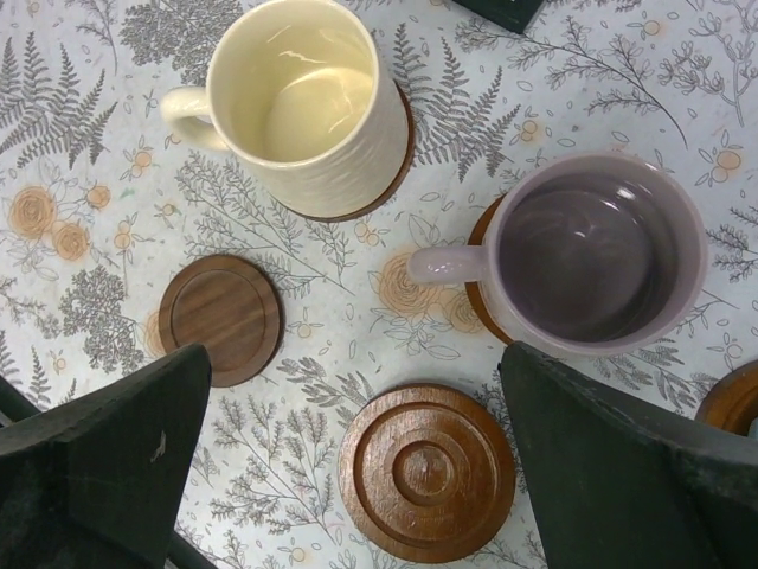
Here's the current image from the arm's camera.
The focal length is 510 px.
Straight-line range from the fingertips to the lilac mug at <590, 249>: 8 inches.
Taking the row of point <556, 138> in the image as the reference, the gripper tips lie below it.
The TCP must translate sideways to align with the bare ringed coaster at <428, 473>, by 2 inches right.
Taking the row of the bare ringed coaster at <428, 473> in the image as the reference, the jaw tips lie above it.
